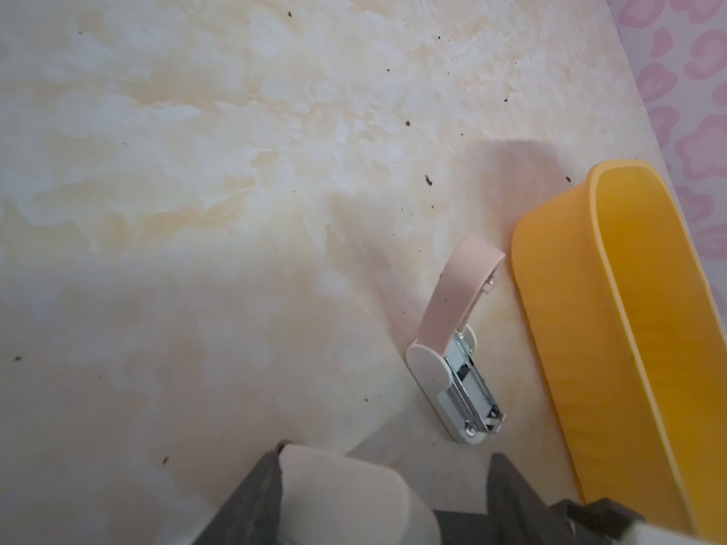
how far is the hand from the yellow plastic tub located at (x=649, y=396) at the finger tips
[mm] 166 millimeters
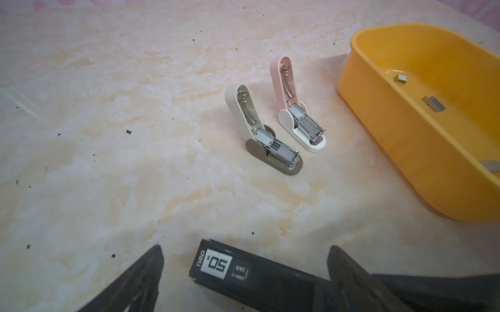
how far is the hand from the yellow plastic tub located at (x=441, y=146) at the finger tips
[mm] 189 millimeters
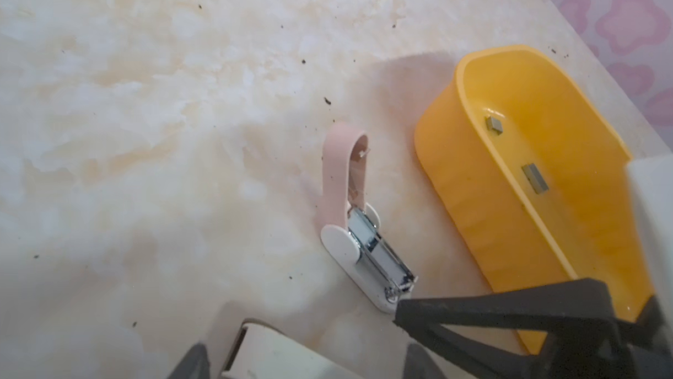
how far is the hand from the pink-lidded small stapler at the finger tips
[mm] 115 millimeters
